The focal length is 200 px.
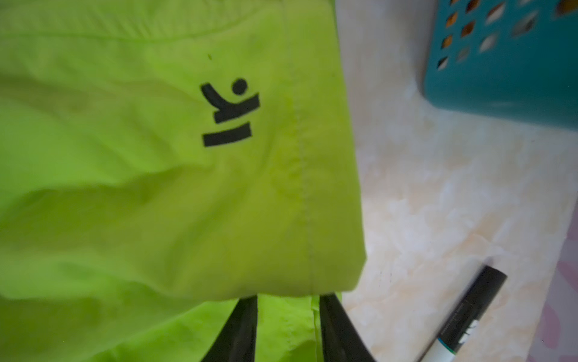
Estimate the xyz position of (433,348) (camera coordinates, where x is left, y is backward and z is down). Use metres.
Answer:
(-0.139, -0.192, 0.149)

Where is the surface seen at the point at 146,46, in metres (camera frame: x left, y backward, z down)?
(0.068, -0.098, -0.061)

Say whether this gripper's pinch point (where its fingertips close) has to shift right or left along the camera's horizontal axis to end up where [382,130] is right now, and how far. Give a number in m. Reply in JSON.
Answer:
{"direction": "right", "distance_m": 0.067}

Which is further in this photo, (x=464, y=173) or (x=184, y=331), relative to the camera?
(x=464, y=173)

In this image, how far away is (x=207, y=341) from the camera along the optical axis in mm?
143

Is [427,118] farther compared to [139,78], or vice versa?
[427,118]

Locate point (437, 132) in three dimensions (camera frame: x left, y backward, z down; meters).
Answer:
(-0.111, -0.149, -0.034)

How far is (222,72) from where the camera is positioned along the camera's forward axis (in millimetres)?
108

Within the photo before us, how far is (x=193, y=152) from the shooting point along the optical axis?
0.375 feet

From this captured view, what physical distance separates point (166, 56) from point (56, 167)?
0.076 m

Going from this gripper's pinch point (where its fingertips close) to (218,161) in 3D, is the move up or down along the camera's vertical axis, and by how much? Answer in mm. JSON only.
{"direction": "up", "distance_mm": 61}

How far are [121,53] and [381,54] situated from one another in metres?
0.143

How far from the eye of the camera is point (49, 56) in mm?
93

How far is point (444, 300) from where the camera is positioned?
7.41 inches

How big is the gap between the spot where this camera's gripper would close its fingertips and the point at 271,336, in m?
0.082

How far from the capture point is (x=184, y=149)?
0.372 feet

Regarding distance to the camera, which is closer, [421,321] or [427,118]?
[427,118]

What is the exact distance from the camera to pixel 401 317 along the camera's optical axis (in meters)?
0.180

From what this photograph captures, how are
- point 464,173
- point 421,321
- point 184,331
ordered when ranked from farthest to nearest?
point 421,321 > point 464,173 > point 184,331

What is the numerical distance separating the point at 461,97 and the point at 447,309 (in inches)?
7.35

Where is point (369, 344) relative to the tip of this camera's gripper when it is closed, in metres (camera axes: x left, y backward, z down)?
(-0.074, -0.084, 0.084)

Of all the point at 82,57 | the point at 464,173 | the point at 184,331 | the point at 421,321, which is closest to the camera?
the point at 82,57

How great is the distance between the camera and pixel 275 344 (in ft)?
0.503

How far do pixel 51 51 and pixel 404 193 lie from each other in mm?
217

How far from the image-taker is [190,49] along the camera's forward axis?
102mm

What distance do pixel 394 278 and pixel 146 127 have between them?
20.3 cm

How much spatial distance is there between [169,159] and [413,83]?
161mm
